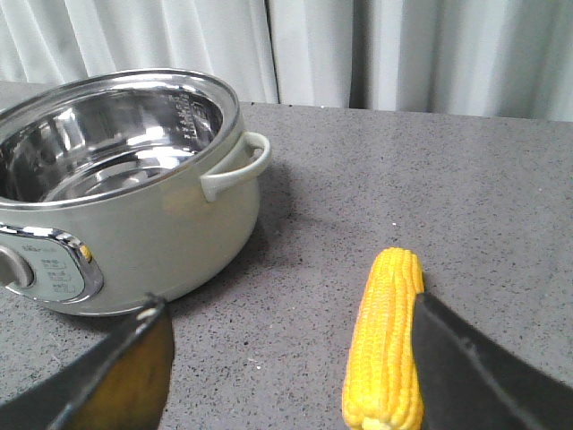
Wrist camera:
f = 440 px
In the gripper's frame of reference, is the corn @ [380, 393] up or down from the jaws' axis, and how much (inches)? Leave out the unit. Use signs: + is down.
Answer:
+4.9
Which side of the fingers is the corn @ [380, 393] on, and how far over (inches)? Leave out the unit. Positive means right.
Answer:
+2.2
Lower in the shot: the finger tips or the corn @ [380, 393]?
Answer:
the corn @ [380, 393]
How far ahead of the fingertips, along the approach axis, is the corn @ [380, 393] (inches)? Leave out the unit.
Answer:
4.2
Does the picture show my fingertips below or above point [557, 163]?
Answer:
below
